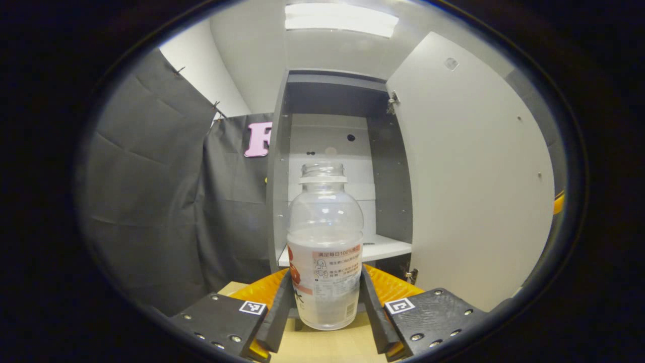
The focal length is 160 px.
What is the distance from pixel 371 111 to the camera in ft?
2.242

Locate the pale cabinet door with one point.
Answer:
(473, 181)

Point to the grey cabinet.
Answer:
[282, 166]

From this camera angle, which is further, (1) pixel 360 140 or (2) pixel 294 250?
(1) pixel 360 140

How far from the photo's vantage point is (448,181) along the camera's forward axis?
0.268m

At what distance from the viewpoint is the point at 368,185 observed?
27.32 inches

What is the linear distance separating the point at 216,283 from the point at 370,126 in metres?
1.473

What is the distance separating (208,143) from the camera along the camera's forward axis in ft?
3.391

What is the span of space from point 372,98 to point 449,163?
0.460m

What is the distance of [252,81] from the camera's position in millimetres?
2081

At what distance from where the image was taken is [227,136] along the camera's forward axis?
1.147 metres

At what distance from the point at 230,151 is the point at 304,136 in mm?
740

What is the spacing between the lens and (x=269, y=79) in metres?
2.106

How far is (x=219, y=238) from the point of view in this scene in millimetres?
829

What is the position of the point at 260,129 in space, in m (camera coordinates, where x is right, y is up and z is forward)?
(-0.526, 0.528, 1.248)

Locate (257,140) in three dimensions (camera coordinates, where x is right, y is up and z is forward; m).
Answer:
(-0.525, 0.395, 1.206)

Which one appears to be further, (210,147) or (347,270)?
(210,147)

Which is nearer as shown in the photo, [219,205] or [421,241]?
[421,241]

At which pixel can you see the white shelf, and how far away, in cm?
(385,248), 40.7 cm

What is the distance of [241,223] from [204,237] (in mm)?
314
